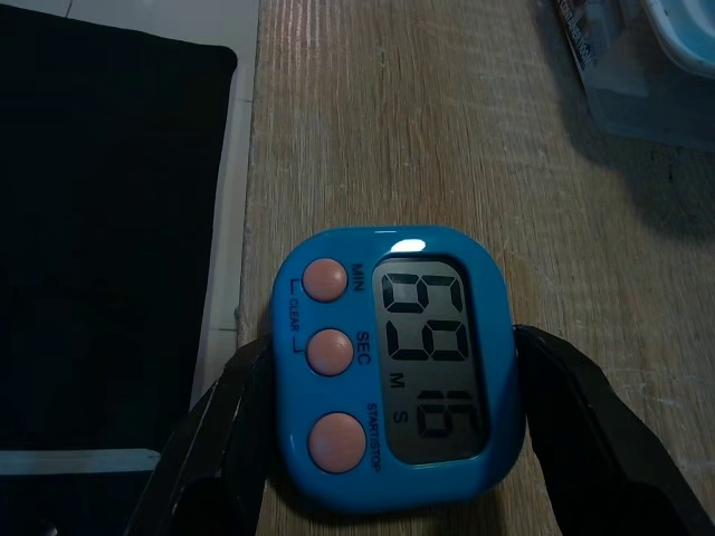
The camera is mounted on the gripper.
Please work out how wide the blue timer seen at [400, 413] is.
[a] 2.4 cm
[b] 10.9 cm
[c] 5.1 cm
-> [c] 5.1 cm
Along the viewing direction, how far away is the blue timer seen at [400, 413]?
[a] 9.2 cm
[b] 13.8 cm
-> [a] 9.2 cm
